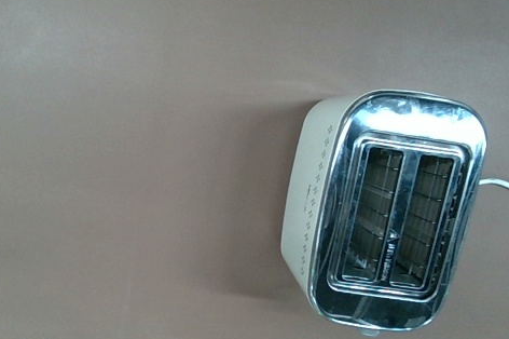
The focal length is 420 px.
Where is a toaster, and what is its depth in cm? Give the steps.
Position in the image: (387, 166)
Opposite edges: (352, 326), (404, 91)
Span in pixels = √((404 − 352)² + (326 − 91)²) = 241 px
Physical span ≈ 24.7 cm
Distance from the camera = focal length × physical span ÷ span in pixels = 420 × 24.7 ÷ 241 = 43.0 cm
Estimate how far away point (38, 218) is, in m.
0.60
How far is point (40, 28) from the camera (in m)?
0.56
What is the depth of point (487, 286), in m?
0.63
